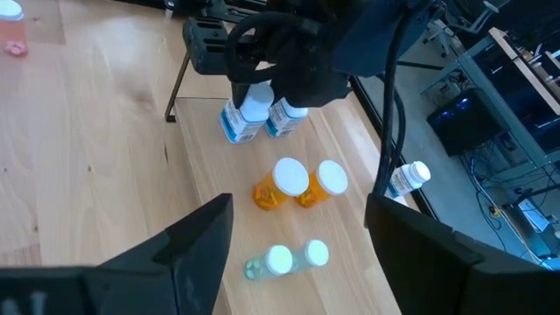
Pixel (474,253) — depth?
62 millimetres
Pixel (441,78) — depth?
2930 millimetres
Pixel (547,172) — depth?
2577 millimetres
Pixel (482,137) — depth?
2450 millimetres
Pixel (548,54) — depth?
2212 millimetres
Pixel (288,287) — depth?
325 millimetres
